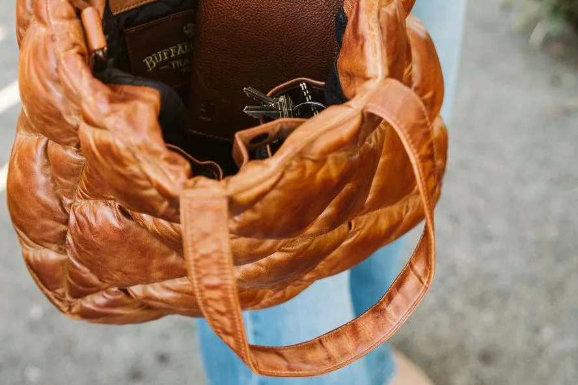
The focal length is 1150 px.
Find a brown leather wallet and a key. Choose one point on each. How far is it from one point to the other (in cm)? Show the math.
Brown leather wallet: pixel (259, 23), depth ~ 88.0 cm
Key: pixel (268, 106), depth ~ 82.1 cm
Gap in the image plane ~ 6.5 cm
Depth gap = 88.0 - 82.1 = 5.9 cm
Distance = sqrt(gap in the image plane**2 + depth gap**2) = sqrt(6.5**2 + 5.9**2) = 8.8 cm
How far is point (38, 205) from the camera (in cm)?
82.9
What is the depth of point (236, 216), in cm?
71.9
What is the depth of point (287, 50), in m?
0.888
